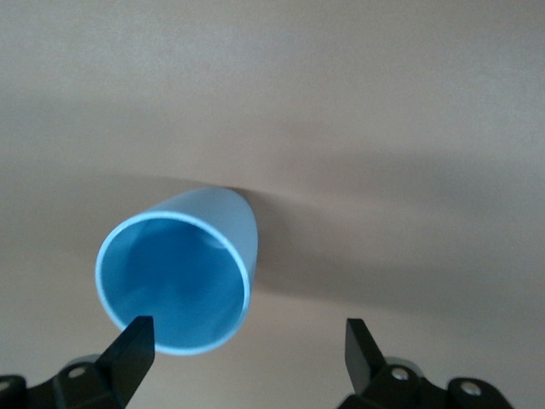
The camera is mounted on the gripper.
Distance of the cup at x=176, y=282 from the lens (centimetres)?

approximately 21.8 centimetres

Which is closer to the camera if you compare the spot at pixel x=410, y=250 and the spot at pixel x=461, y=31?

the spot at pixel x=461, y=31

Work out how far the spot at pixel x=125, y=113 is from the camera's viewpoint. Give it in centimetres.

approximately 24.0 centimetres

